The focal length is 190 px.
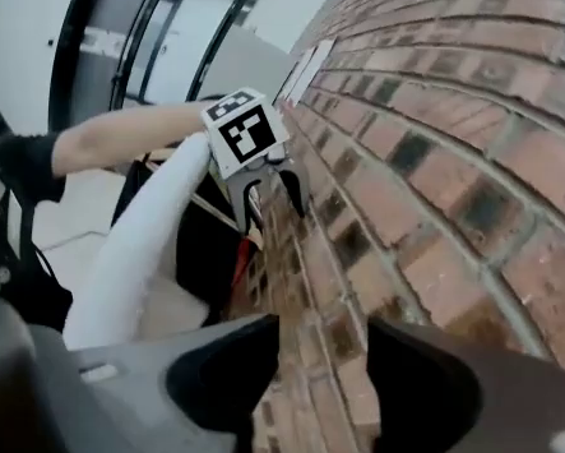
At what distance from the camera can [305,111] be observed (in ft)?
1.63

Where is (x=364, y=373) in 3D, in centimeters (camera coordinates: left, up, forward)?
(-7.5, -14.9, 15.5)

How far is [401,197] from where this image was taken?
0.17m

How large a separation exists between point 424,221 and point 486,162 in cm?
7.4

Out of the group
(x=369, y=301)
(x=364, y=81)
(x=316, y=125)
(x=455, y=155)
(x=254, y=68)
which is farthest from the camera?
(x=254, y=68)

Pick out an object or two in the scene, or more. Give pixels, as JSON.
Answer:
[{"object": "doorway", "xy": [154, 12]}, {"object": "cloth", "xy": [142, 230]}]

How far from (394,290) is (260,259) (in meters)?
0.37

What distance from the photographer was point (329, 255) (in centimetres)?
25.0

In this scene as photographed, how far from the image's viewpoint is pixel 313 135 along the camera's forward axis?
400mm

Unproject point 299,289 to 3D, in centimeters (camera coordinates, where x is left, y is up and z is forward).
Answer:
(-2.4, -9.9, 29.9)

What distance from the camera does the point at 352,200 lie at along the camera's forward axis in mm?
235

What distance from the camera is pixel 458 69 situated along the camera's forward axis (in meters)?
0.12

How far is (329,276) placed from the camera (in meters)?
0.24

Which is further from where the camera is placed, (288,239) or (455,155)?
(288,239)

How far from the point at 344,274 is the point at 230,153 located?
21.3cm

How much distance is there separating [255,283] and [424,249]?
408 millimetres

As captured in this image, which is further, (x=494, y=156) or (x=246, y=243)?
(x=246, y=243)

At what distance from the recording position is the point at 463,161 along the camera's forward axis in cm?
11.3
